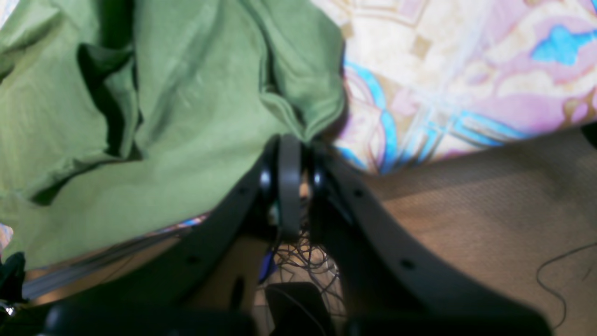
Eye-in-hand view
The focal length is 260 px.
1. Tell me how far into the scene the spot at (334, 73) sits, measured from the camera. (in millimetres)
It's roughly 112 millimetres from the lens.
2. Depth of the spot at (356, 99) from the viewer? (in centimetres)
The spot at (356, 99) sits about 11.6 centimetres away.
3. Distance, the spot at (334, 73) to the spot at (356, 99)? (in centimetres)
Somewhere around 1.5 centimetres.
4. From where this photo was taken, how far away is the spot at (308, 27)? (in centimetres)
Roughly 11.4 centimetres.
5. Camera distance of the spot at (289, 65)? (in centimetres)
It's 11.7 centimetres away.
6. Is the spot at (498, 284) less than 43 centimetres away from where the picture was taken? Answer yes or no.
no
